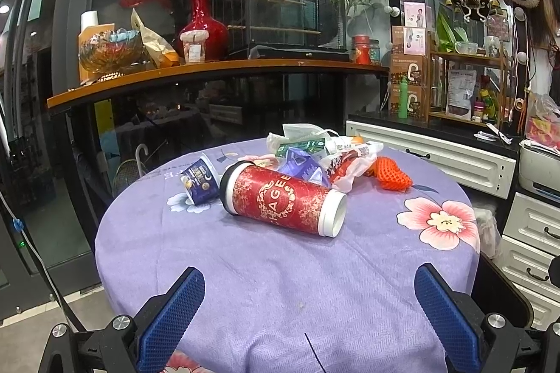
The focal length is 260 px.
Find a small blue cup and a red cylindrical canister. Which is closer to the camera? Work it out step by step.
Small blue cup: pixel (200, 180), depth ≈ 42.3 cm
Red cylindrical canister: pixel (282, 200), depth ≈ 34.1 cm
Compare the depths: 34.1 < 42.3
Closer to the camera: red cylindrical canister
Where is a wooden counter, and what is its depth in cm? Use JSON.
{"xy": [207, 71], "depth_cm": 72.6}
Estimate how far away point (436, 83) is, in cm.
110.6
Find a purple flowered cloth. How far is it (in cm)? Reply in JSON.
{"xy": [267, 290], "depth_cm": 26.4}
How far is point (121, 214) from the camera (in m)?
0.406
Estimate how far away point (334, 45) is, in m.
1.264
